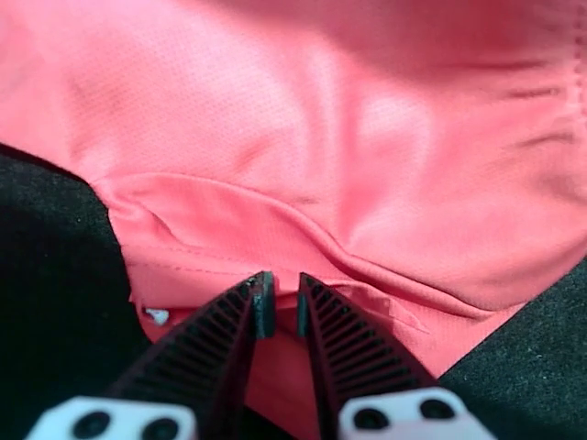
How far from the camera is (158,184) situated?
143 millimetres

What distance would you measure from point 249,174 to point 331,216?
3.2cm

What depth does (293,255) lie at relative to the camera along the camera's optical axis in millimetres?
146

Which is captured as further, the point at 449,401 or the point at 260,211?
the point at 260,211

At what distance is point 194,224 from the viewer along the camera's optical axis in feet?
0.48

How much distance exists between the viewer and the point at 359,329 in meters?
0.10

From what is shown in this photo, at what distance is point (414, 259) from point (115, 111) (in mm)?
112

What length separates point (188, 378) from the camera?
86 millimetres

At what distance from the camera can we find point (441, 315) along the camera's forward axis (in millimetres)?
153

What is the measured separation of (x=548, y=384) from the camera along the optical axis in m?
0.18

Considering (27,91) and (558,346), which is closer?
(27,91)

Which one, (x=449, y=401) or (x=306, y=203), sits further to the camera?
(x=306, y=203)

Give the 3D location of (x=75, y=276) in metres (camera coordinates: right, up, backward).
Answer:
(-0.083, -0.024, -0.162)

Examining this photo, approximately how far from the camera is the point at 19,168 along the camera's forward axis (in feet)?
0.50

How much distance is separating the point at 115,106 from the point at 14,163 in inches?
1.86

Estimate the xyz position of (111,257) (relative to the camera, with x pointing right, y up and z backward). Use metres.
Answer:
(-0.068, -0.016, -0.160)

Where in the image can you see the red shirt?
(348, 137)

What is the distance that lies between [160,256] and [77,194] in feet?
0.13
